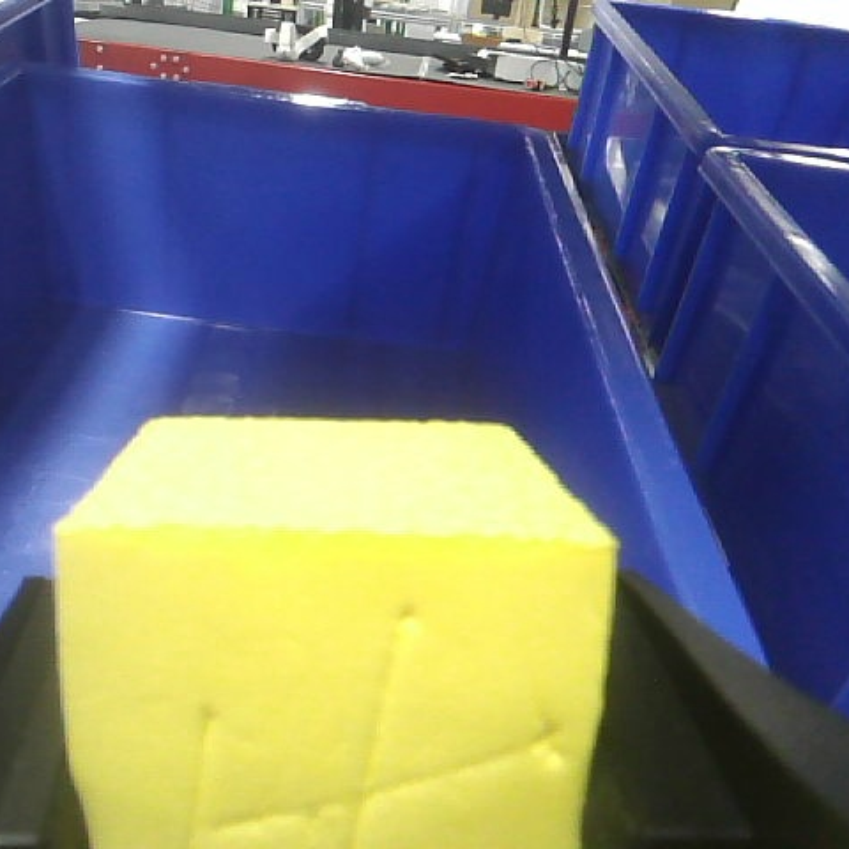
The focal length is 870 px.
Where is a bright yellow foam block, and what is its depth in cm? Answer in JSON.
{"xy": [329, 619], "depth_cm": 7.6}
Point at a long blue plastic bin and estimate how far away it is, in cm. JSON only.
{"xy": [296, 354], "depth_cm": 62.9}
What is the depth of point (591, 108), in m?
0.889
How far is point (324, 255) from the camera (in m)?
0.625
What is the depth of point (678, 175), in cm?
65.6
